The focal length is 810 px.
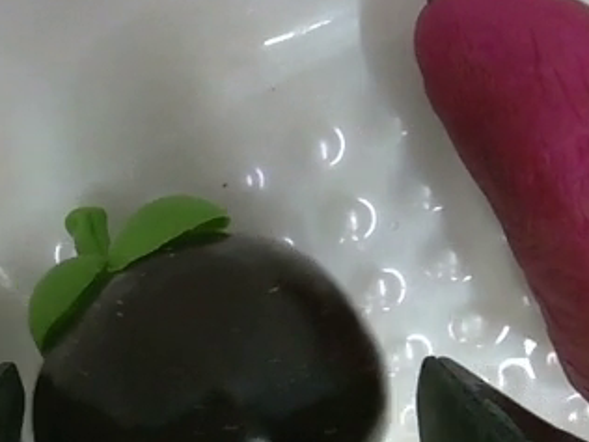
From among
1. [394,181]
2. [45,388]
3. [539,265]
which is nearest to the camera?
[45,388]

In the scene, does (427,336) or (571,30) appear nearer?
(571,30)

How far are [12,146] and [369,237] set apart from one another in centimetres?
8.0

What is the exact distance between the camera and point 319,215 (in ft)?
0.59

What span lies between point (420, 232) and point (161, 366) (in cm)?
8.1

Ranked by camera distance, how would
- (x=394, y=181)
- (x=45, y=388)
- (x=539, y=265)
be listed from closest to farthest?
1. (x=45, y=388)
2. (x=539, y=265)
3. (x=394, y=181)

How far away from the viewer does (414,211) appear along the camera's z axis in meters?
0.18

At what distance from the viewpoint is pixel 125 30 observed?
16.2cm

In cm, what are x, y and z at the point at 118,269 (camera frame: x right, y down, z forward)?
(-3.1, 0.9, 13.9)

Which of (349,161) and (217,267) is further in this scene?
(349,161)

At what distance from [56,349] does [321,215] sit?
6.9 cm

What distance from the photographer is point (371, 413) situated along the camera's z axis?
5.38 inches

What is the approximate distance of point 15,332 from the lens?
0.18m

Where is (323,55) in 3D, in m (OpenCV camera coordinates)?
(0.005, -0.034, 0.169)

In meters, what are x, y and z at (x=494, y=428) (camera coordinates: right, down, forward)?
(0.027, 0.028, 0.110)

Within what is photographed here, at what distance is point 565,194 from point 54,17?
0.10 meters

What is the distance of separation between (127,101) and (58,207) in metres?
0.03

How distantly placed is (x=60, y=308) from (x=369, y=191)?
0.07 meters

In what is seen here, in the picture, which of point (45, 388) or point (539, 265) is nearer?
point (45, 388)

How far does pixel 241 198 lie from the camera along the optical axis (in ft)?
0.57

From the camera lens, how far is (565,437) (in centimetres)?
10.8

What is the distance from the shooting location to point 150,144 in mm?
169

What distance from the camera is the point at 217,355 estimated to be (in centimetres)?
12.3
